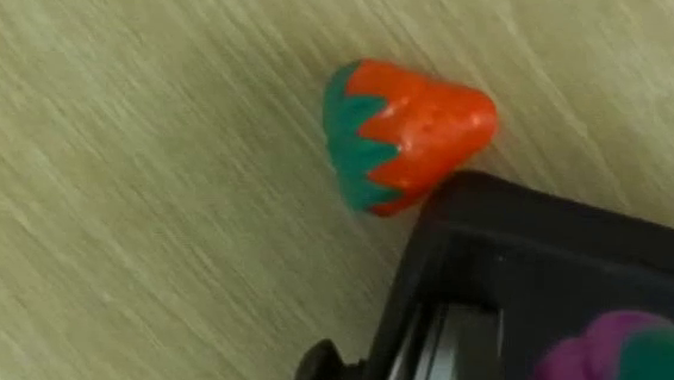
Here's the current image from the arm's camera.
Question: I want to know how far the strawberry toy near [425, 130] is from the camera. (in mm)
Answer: About 239 mm.

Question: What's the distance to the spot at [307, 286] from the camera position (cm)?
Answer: About 29.7 cm.

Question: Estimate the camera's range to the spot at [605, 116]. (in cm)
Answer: About 26.2 cm.

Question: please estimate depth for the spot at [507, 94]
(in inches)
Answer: About 10.6 in.

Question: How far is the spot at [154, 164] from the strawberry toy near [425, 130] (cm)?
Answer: About 10.5 cm.

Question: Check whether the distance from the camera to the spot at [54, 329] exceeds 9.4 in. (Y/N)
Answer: Y.

